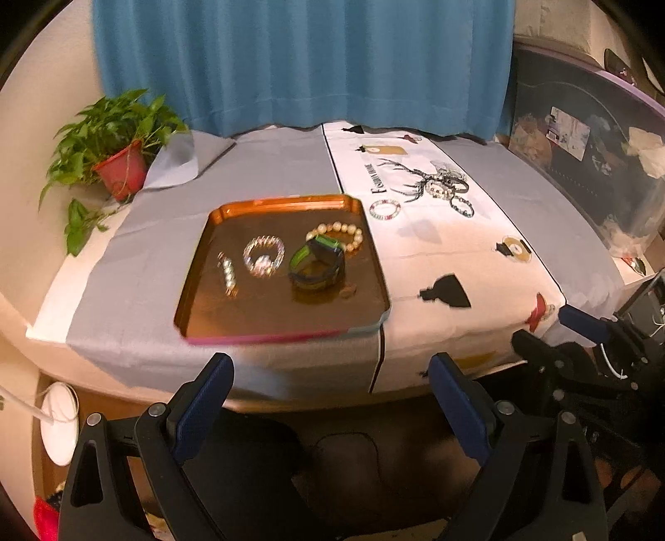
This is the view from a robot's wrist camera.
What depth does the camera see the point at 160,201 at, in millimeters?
about 475 millimeters
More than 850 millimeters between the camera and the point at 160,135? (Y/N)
N
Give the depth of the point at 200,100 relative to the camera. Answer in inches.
about 20.7 inches
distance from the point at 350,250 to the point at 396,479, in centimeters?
about 64.2 centimeters
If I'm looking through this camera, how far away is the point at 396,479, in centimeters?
about 54.1 centimeters
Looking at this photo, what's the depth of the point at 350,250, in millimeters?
about 344 millimeters
